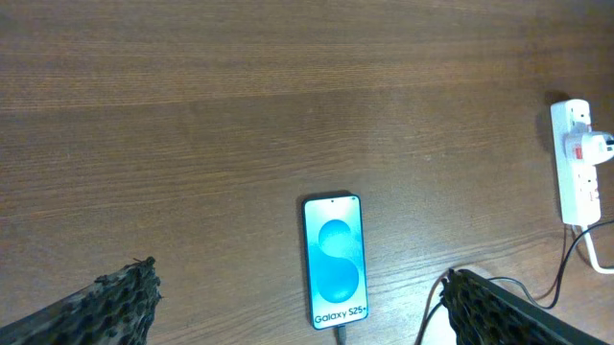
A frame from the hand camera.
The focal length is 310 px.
fingertip-to-phone at (331,214) distance: 28.4 centimetres.
